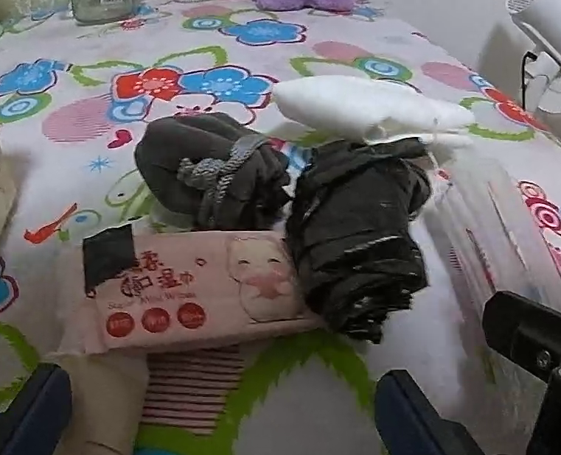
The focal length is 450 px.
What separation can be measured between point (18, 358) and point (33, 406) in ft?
0.21

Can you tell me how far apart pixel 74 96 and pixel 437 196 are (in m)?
0.25

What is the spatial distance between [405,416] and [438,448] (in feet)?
0.05

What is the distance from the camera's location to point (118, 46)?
379mm

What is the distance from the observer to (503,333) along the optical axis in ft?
0.41

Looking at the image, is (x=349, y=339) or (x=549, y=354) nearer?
(x=549, y=354)

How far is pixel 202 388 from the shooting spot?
0.438 ft

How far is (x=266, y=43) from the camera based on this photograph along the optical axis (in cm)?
38.2

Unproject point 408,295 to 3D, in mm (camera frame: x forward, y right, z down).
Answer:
(138, 40, 21)

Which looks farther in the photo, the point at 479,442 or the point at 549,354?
the point at 479,442

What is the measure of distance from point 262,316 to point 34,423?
0.08m

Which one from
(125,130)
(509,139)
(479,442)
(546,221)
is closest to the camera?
(479,442)

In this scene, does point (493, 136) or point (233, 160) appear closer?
point (233, 160)

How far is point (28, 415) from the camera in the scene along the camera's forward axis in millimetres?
80

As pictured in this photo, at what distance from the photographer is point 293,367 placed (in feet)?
0.47

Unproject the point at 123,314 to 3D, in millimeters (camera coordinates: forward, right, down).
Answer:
(127, -46, 26)

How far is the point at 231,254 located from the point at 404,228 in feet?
0.19

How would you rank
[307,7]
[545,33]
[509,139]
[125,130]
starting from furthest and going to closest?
[545,33]
[307,7]
[509,139]
[125,130]

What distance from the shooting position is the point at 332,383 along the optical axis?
13.9 cm

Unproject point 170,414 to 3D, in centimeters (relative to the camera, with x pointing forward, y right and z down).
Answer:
(12.6, -3.2, 5.7)

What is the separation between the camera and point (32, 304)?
0.15m

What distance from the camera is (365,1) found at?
1.796ft

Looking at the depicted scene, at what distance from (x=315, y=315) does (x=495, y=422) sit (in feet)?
0.24
